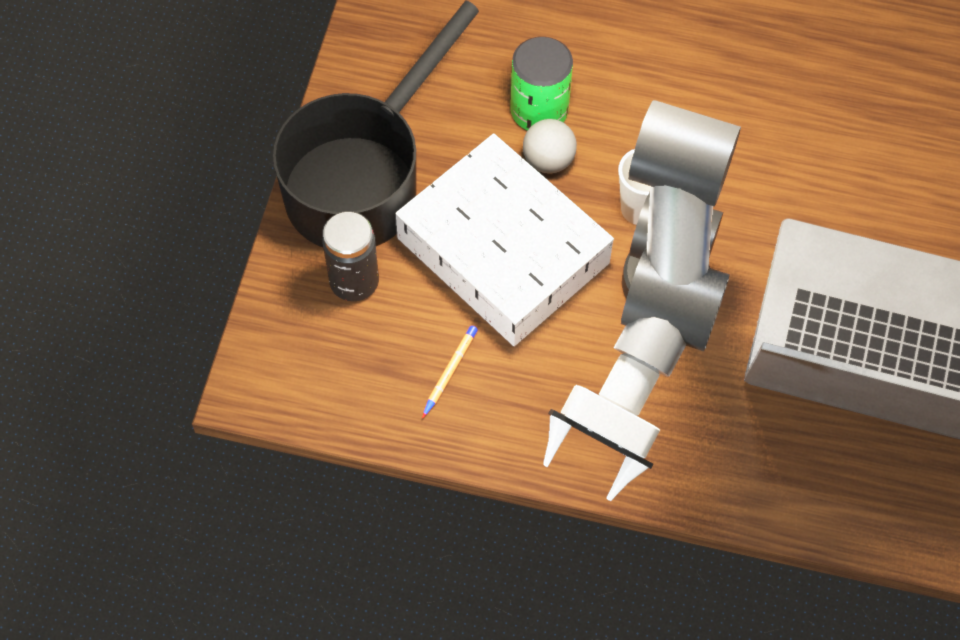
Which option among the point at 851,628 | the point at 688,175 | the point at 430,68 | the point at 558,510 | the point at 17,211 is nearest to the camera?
the point at 688,175

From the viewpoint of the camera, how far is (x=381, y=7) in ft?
6.964

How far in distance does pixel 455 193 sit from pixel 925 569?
690mm

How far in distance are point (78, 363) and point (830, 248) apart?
150.0 centimetres

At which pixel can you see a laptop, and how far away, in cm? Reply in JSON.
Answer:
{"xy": [861, 326], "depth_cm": 190.0}

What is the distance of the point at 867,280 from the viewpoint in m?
1.929

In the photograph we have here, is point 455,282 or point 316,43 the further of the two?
point 316,43

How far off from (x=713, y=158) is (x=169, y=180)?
5.865 ft

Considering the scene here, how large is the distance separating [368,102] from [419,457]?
0.442 m

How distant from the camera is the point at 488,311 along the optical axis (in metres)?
1.888

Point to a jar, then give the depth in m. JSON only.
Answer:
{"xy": [350, 256], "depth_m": 1.826}

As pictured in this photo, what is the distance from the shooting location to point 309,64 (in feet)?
10.480

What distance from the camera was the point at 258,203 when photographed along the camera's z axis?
3.050 meters

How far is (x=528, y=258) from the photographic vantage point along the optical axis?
74.14 inches

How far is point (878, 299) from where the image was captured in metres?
1.918

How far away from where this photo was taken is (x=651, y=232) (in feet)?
5.058

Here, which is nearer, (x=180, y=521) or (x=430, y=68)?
(x=430, y=68)

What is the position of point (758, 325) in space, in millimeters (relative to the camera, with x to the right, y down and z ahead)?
(329, 7, 1902)

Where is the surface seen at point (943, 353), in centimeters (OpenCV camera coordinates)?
(54.4, 3.9, 188.6)
